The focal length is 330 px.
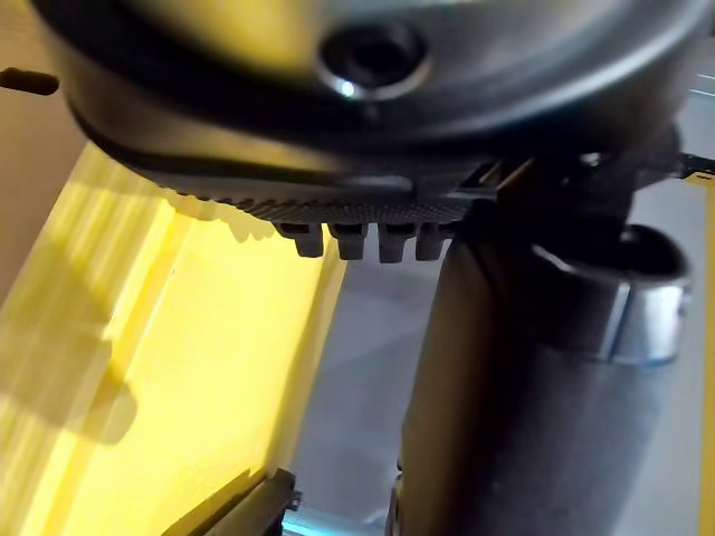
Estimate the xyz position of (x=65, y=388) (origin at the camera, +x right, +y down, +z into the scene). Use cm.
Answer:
(-10.7, 3.6, 11.5)

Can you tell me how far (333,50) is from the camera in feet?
0.139

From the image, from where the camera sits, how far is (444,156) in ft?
0.165

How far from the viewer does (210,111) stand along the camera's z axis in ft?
0.153

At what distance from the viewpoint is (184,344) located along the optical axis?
0.155m

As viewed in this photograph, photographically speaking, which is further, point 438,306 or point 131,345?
point 131,345

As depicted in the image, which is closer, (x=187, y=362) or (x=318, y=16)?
(x=318, y=16)

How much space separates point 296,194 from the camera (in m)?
0.064

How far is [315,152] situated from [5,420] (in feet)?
0.488

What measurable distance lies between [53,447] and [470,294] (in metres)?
0.151

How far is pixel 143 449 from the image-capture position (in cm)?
15.2

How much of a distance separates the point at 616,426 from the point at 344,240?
3.75 inches

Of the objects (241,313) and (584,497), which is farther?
(241,313)

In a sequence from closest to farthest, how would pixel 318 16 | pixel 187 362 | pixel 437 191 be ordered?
pixel 318 16
pixel 437 191
pixel 187 362

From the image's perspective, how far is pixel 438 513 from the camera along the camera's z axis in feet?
0.200

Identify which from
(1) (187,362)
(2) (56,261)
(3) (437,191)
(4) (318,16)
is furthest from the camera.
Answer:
(1) (187,362)

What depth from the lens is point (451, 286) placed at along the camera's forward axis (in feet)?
0.213

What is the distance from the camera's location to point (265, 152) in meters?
0.051

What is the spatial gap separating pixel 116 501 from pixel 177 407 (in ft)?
0.140

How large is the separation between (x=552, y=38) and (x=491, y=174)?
1.9cm

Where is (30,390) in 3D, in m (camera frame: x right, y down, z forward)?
(-0.118, 0.036, 0.113)

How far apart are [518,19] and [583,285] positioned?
0.033 meters

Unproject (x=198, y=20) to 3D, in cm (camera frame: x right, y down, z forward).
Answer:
(-2.1, -3.2, 4.0)
